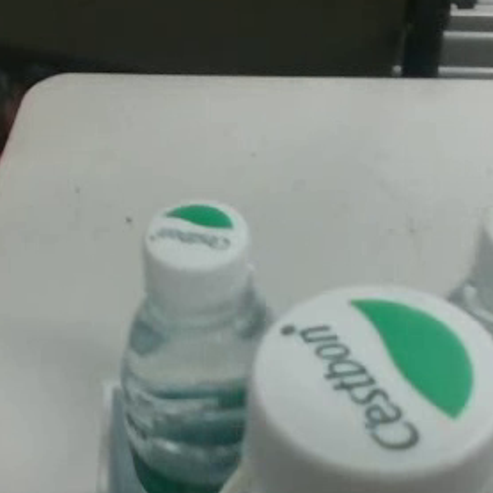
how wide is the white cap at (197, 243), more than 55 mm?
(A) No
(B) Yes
(A)
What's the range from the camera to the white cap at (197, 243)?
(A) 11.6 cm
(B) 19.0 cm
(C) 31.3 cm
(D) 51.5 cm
(C)
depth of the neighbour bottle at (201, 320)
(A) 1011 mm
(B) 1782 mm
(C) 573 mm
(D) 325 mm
(D)
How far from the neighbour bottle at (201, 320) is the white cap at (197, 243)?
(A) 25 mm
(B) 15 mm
(A)
